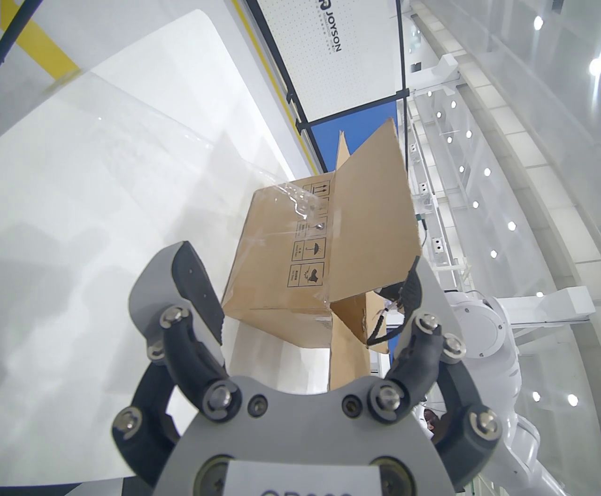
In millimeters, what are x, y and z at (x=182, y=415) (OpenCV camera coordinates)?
(-137, 186, 237)

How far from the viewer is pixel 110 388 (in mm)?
184

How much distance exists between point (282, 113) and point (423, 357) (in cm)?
240.9

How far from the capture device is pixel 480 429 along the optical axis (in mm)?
58

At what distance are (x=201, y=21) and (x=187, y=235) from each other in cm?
35.5

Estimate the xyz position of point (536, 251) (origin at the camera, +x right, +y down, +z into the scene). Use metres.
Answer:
(4.513, 0.066, 4.109)

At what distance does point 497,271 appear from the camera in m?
5.12

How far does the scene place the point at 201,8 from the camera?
119.5cm

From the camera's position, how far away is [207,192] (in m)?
0.32

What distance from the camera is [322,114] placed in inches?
90.45

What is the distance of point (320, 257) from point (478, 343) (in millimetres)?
244

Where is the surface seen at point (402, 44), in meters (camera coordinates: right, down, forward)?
(0.791, -1.674, 1.737)

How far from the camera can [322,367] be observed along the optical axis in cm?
68.0

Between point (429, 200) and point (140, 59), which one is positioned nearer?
point (140, 59)

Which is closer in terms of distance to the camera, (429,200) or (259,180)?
(259,180)

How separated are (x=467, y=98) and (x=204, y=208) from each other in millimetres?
7684

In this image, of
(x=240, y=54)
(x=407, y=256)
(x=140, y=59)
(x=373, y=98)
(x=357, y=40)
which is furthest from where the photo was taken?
(x=373, y=98)

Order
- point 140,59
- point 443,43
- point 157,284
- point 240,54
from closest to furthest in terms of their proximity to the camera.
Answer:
point 157,284
point 140,59
point 240,54
point 443,43

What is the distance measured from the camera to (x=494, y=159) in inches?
194.36

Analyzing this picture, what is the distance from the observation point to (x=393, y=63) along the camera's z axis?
6.095 feet

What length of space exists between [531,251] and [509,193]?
1348mm

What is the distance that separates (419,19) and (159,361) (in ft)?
30.81
